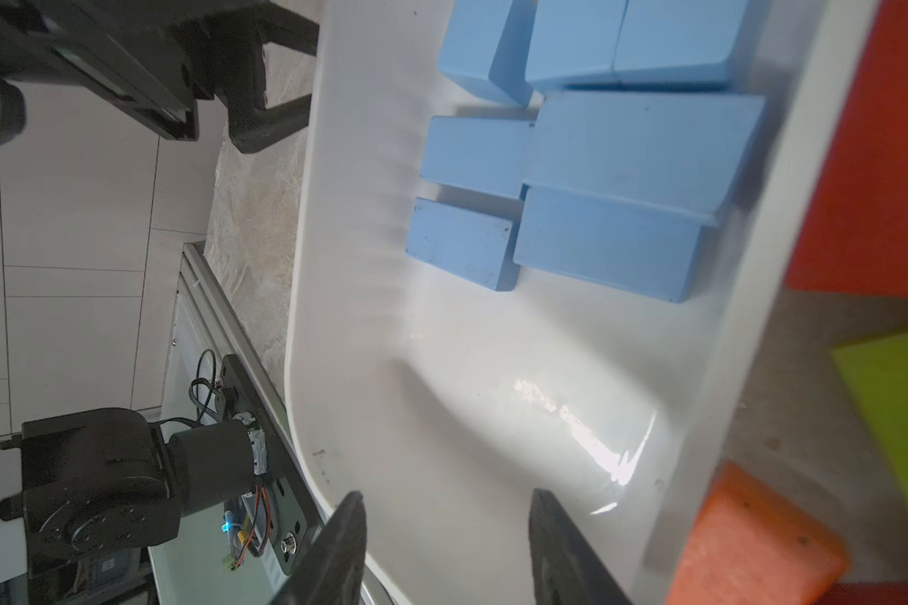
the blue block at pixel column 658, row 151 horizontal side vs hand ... right
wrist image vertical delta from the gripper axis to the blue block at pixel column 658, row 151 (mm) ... up: 76
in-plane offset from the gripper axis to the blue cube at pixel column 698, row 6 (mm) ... right: 65; up: 109
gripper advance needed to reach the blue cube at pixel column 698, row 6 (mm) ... 57
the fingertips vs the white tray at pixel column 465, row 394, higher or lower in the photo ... lower
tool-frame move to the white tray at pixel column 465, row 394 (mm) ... right: 8; down: 38; forward: 86
